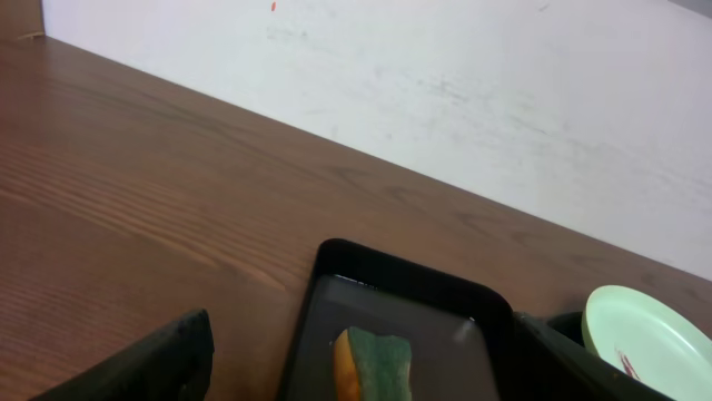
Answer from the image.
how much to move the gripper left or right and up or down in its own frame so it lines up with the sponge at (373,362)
right by 1.0cm / down by 13.5cm
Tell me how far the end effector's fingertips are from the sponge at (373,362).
16.9cm
